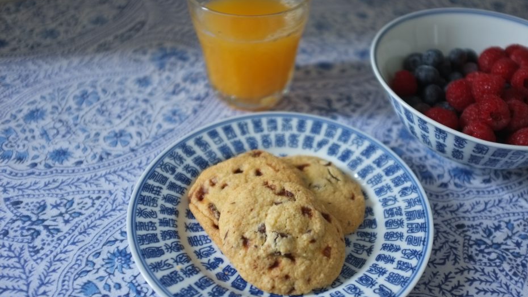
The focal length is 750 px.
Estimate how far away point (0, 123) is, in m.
0.527
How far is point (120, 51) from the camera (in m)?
0.602
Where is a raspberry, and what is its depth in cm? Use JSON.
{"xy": [486, 86], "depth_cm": 49.1}
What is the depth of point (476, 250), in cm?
46.2
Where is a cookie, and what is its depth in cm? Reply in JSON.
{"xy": [282, 237], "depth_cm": 42.0}
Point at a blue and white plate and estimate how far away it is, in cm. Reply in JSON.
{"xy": [218, 279], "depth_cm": 43.0}
